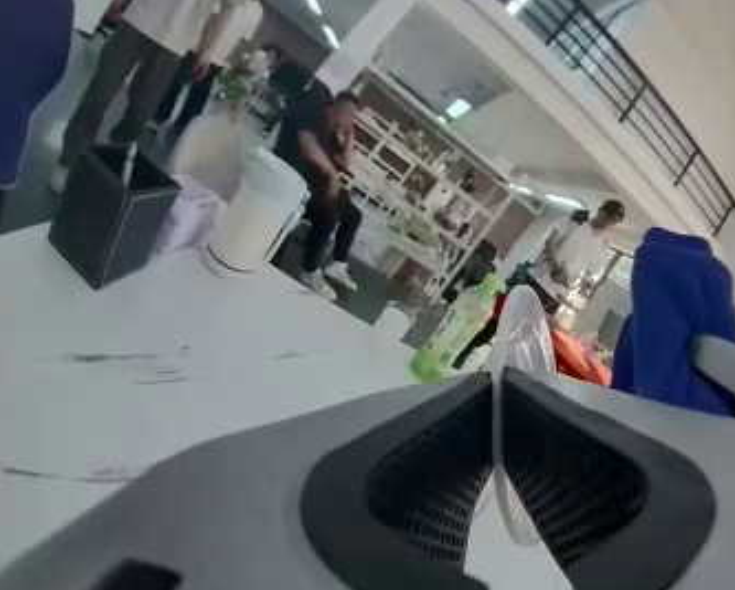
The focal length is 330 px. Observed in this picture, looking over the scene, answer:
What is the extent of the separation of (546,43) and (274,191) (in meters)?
3.667

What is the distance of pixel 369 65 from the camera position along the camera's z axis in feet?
8.673

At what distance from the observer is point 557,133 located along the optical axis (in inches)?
115.13

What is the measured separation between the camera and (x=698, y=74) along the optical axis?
2252 millimetres

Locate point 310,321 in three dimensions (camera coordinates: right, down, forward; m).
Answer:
(-0.090, 0.042, 0.561)

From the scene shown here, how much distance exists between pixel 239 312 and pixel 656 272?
47.1 centimetres

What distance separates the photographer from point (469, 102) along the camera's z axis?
4107 mm

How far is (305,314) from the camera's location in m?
0.567

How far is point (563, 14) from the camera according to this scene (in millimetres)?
2262

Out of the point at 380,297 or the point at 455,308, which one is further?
the point at 380,297

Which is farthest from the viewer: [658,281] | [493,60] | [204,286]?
[493,60]

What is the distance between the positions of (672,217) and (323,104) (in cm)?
406.4

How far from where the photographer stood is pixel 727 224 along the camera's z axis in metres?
2.931

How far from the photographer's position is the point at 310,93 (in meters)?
2.029

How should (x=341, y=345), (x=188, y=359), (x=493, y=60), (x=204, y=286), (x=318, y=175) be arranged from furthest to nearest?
1. (x=493, y=60)
2. (x=318, y=175)
3. (x=341, y=345)
4. (x=204, y=286)
5. (x=188, y=359)

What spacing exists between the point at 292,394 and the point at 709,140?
17.941 ft

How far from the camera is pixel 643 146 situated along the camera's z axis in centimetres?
275.1

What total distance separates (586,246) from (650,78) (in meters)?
2.795

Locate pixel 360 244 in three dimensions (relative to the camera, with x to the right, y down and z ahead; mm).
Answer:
(-78, -512, 3511)

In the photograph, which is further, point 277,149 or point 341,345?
point 277,149

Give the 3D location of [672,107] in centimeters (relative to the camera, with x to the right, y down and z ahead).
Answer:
(364.4, -219.7, 249.9)

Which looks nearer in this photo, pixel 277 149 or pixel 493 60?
pixel 277 149

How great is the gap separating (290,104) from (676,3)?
4.639m
